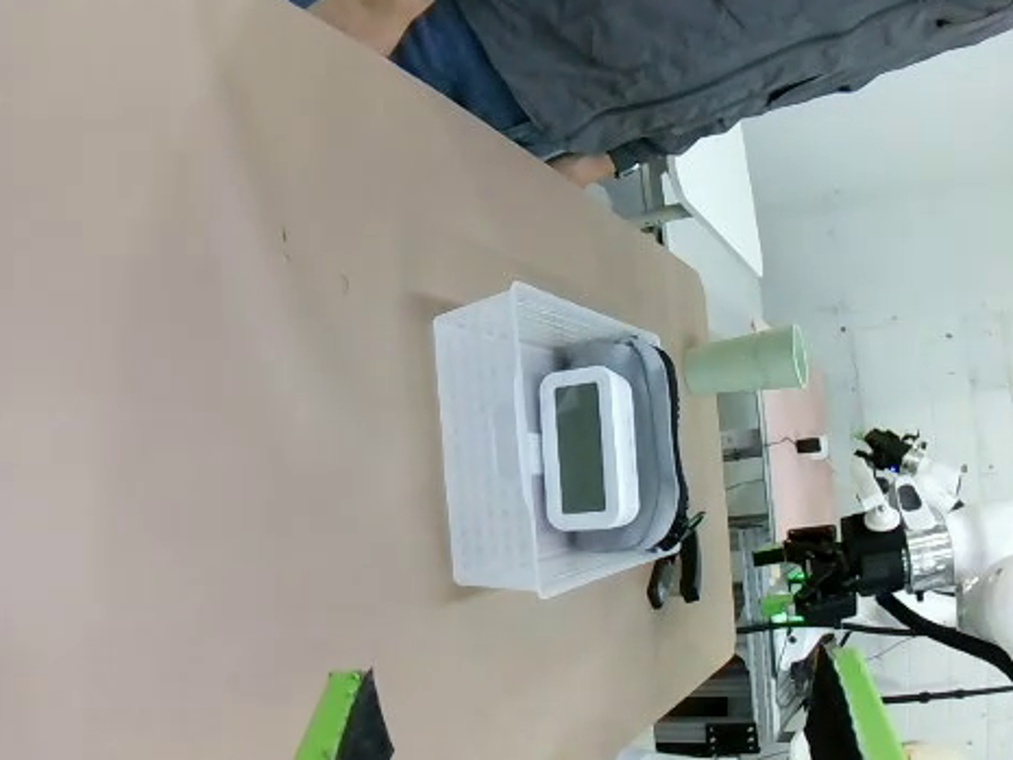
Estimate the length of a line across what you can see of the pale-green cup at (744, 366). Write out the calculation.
True size ≈ 7.6 cm
Edge pixels: (742, 336), (747, 392)
Size in pixels = √((747 − 742)² + (392 − 336)²) = 56 px
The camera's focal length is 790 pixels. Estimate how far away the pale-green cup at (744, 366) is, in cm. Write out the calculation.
Distance = focal length × true size ÷ size in pixels = 790 × 7.6 ÷ 56 = 107.2 cm
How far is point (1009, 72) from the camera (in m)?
2.209
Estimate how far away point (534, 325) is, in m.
0.621
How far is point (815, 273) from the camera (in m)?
3.341
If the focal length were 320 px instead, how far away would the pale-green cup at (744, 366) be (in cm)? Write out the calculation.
Distance = focal length × true size ÷ size in pixels = 320 × 7.6 ÷ 56 = 43.4 cm
